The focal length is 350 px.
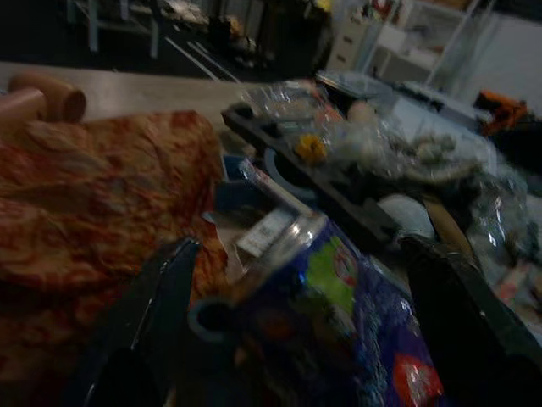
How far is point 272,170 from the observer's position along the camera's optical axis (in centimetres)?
28.4

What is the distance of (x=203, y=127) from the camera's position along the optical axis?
8.51 inches

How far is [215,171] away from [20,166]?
10.2cm

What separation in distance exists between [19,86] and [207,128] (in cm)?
21.2

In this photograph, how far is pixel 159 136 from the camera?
201 mm

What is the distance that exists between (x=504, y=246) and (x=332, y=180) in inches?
6.72

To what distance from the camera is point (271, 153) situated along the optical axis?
30.6cm

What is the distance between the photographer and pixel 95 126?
0.190 meters

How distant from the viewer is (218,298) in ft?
0.547

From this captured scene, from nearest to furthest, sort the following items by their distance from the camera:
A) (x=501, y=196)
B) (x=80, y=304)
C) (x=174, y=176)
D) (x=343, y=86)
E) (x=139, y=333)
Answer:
(x=139, y=333) < (x=80, y=304) < (x=174, y=176) < (x=501, y=196) < (x=343, y=86)

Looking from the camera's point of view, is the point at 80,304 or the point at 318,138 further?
the point at 318,138

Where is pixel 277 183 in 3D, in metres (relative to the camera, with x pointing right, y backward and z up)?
(0.005, -0.272, 0.016)

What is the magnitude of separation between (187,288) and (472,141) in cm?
41.7

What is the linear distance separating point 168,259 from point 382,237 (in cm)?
18.9

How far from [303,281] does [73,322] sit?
95 mm

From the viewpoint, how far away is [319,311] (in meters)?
0.133

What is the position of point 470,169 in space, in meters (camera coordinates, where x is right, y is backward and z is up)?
(0.200, -0.342, 0.035)

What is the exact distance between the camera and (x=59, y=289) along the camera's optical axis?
0.137 meters

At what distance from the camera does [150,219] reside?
16.9cm

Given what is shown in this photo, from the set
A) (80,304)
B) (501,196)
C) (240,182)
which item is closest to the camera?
(80,304)

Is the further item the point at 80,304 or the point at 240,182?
the point at 240,182

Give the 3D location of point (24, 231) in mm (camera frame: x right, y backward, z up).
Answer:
(-98, -137, -11)
